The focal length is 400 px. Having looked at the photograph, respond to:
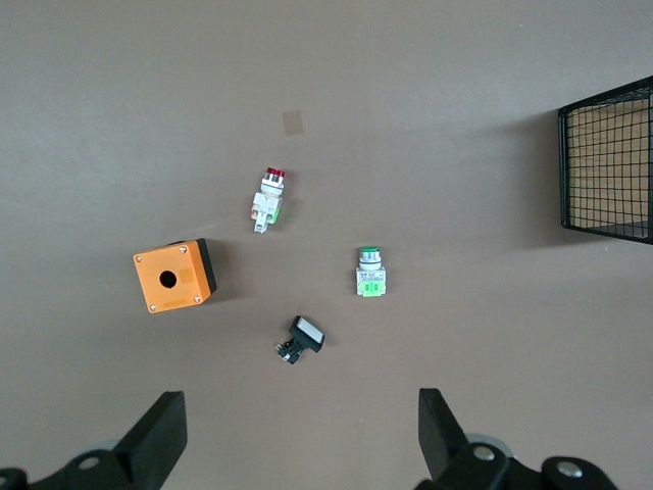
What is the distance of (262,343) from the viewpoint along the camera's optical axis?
0.569 meters

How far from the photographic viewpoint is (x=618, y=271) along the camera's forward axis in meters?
0.545

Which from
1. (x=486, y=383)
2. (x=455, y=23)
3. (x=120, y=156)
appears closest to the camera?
(x=455, y=23)

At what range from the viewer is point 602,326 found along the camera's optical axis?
0.558 metres

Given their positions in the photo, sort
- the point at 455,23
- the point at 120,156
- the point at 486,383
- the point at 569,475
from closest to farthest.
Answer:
the point at 569,475, the point at 455,23, the point at 120,156, the point at 486,383

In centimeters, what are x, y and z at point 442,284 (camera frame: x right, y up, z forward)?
(15.7, -4.9, 55.1)

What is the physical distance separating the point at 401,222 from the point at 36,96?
0.510 meters

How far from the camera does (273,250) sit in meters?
0.546

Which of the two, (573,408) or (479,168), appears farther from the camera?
(573,408)

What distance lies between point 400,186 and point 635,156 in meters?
0.291

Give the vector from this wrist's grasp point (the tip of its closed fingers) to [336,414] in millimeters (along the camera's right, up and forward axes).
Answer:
(20, -184, 423)

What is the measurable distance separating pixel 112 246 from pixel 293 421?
36.2 centimetres

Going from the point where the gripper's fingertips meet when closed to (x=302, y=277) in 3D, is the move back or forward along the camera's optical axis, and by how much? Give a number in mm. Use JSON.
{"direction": "forward", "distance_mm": 388}

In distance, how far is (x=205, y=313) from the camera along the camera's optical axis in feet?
1.847

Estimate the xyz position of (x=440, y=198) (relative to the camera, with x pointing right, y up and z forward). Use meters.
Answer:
(0.149, 0.068, 0.531)

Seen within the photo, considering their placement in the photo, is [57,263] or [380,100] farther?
[57,263]

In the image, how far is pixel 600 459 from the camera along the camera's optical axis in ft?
1.947

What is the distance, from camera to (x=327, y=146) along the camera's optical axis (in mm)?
521

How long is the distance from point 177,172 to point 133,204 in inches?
3.03

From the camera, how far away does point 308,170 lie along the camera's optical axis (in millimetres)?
527

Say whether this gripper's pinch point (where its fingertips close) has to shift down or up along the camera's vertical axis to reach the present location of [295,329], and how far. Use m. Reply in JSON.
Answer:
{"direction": "down", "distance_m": 0.045}

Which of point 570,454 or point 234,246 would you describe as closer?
point 234,246

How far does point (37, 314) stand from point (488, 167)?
66.6 centimetres

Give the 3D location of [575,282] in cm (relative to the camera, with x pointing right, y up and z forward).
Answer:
(34.4, -4.6, 54.8)

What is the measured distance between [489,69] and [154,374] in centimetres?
62.5

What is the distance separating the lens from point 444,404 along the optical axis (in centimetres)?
13.5

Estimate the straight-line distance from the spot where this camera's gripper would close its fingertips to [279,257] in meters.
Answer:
0.391
